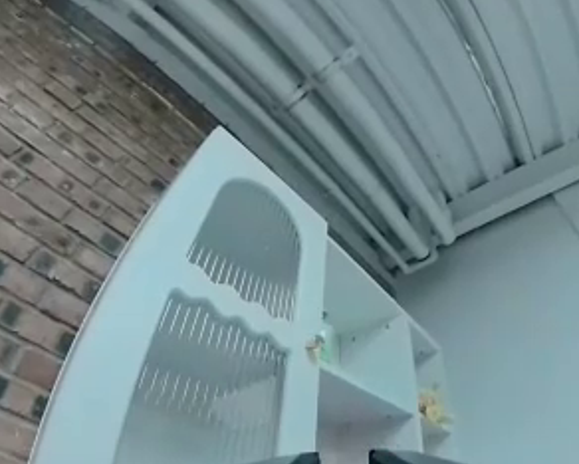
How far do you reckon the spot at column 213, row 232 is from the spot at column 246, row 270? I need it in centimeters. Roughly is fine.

7cm.

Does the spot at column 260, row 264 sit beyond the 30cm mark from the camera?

Yes.

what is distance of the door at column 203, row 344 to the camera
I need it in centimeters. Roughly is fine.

34cm.

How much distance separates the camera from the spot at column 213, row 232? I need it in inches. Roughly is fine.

17in.

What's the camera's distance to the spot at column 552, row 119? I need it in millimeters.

1265mm.

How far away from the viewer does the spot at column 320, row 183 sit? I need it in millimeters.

1345mm.

